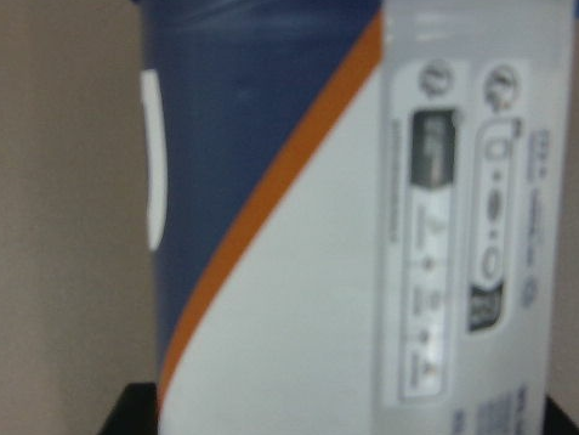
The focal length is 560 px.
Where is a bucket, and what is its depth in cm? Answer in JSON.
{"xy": [353, 201], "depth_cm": 7.2}
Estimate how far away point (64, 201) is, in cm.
14.8
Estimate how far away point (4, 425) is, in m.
0.159
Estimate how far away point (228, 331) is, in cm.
8.0
